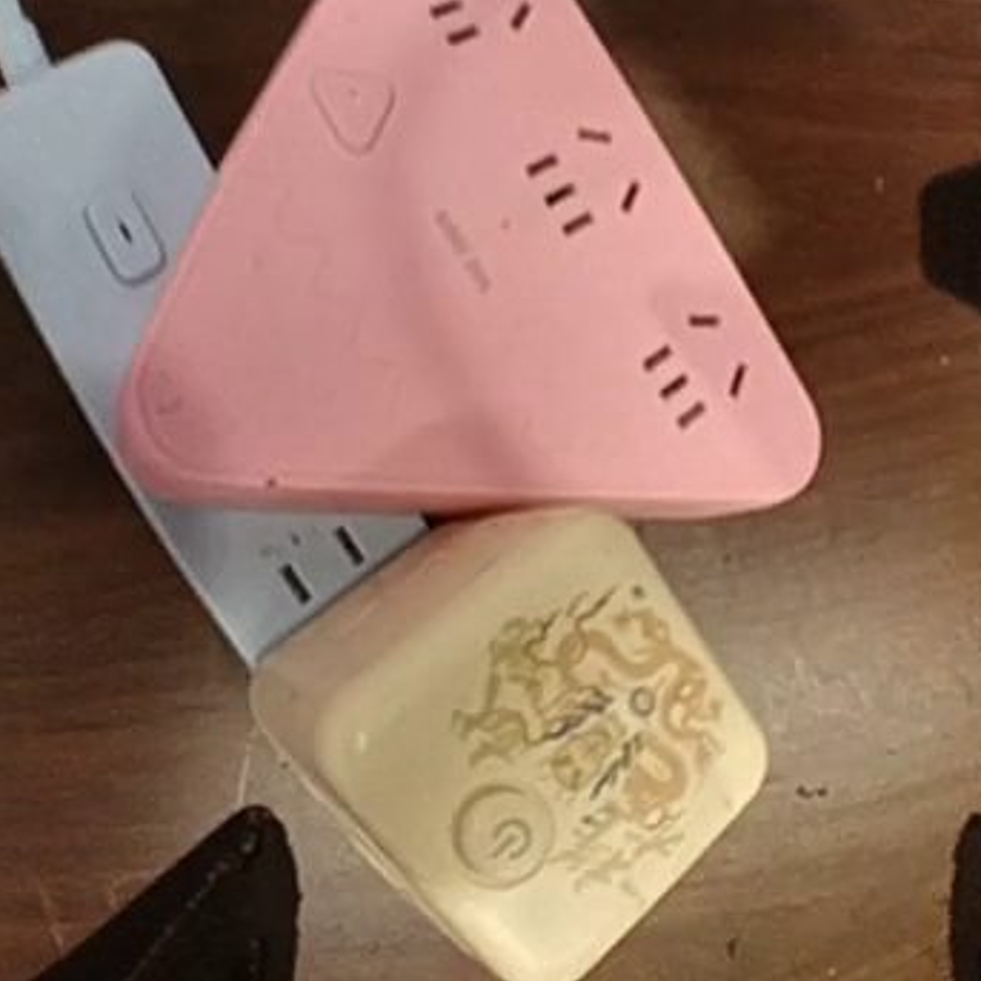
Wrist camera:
The displacement from the fingertips to the pink adapter located at <453, 298> in the end-effector frame is 2.9 centimeters left, 3.2 centimeters up and 8.8 centimeters forward.
